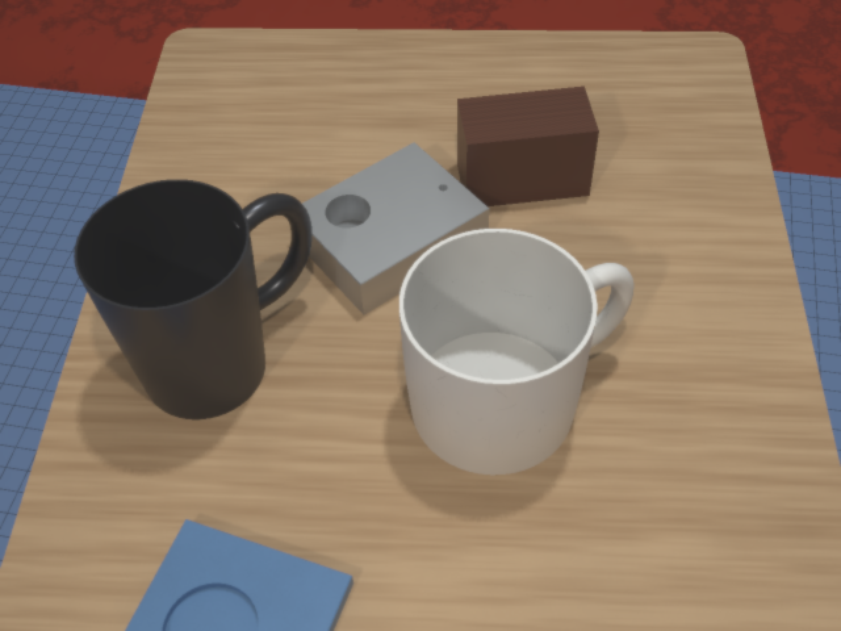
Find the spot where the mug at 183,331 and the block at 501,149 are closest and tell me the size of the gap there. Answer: 9.2 cm
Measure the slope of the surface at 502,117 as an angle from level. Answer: 0 deg
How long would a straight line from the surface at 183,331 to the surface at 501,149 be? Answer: 19.5 cm
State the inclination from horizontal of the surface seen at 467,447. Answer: 87 deg
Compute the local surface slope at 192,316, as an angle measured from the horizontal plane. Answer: 87 deg
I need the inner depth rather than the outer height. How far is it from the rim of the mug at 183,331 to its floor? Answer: 8.4 cm
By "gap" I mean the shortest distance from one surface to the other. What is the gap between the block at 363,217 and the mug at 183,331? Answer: 1.5 cm
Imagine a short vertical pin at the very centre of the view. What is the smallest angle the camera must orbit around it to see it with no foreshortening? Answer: 52 deg
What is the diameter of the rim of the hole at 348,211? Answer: 2.3 cm
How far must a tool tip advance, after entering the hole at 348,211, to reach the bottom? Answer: 1.9 cm
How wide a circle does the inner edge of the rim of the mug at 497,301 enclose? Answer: 7.6 cm
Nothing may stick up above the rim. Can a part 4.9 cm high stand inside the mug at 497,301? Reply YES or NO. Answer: YES
